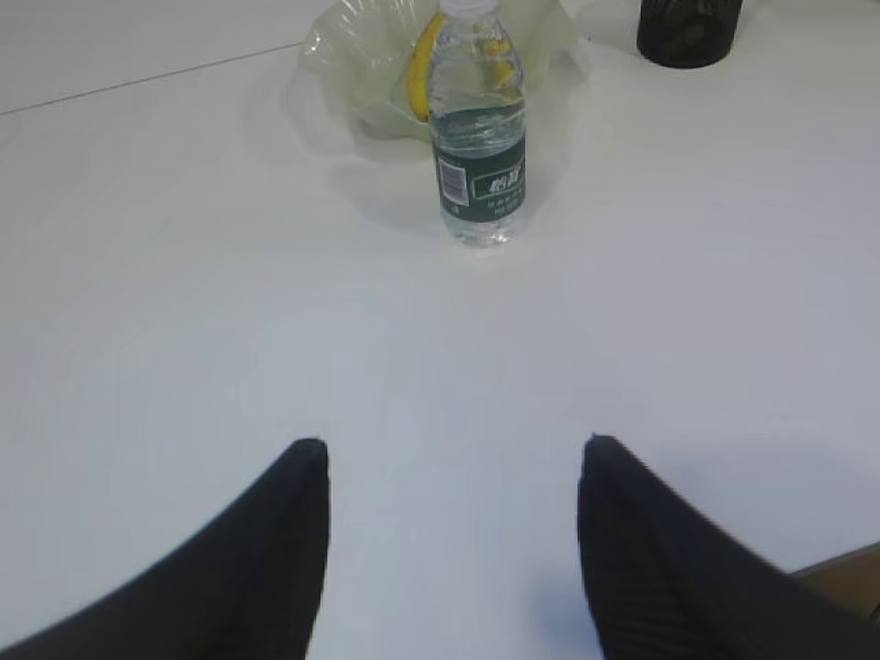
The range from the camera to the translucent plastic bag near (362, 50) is 60.0 cm.
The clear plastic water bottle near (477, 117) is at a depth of 39.1 cm.
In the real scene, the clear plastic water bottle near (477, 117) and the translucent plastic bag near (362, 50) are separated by 25.6 cm, point to point.
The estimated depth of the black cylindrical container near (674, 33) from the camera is 55.5 cm.
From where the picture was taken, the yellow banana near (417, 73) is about 51.9 cm away.
